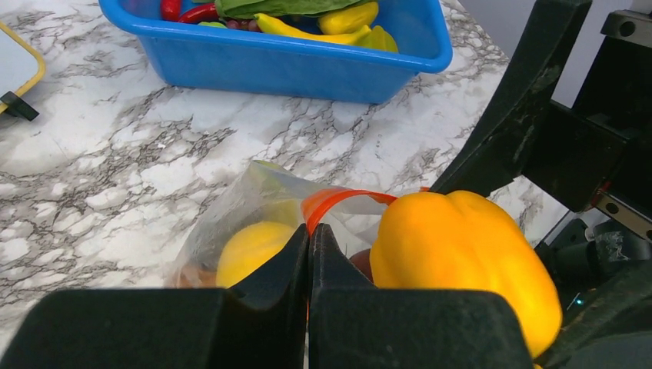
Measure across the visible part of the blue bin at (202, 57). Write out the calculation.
True size ≈ 36.2 cm
Edge pixels: (145, 51), (451, 51)
Apparent size = 451 - 145 = 306 px
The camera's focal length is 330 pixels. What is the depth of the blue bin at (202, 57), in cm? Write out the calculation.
Distance = focal length × true size / apparent size = 330 × 36.2 / 306 = 39.0 cm
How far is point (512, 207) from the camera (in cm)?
52.2
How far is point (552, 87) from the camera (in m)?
0.162
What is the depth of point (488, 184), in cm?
18.8
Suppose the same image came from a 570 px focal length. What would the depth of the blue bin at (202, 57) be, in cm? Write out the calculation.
Distance = focal length × true size / apparent size = 570 × 36.2 / 306 = 67.4 cm
